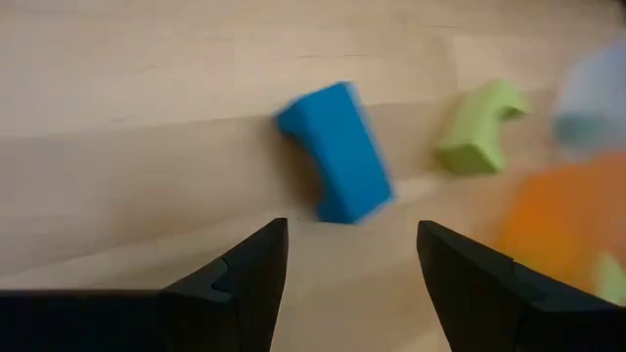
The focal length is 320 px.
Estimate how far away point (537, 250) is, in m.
0.208
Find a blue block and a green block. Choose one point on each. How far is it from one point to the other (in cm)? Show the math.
Blue block: pixel (323, 118), depth ≈ 13.7 cm
Green block: pixel (470, 155), depth ≈ 19.6 cm
Offset in the image plane ≈ 9.4 cm
Depth offset = 19.6 − 13.7 = 5.9 cm
Distance = √(offset in the image plane² + depth offset²) = √(9.4² + 5.9²) = 11.1 cm
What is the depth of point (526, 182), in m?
0.255
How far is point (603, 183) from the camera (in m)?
0.208
